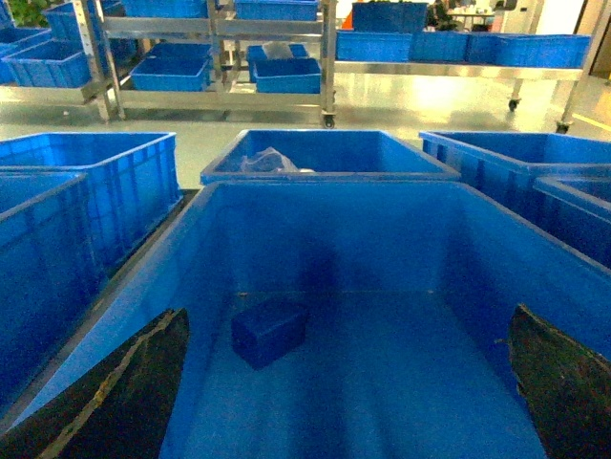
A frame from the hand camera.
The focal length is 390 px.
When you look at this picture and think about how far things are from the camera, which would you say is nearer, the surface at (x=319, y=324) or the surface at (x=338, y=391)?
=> the surface at (x=338, y=391)
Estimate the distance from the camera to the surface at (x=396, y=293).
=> 52.1 cm
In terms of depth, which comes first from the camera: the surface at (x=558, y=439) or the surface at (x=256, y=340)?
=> the surface at (x=558, y=439)
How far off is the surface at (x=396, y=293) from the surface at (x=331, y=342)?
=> 13.3 cm
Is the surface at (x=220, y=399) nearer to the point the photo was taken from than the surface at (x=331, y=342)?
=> yes
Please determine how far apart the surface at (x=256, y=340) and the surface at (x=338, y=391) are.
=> 9.3 cm
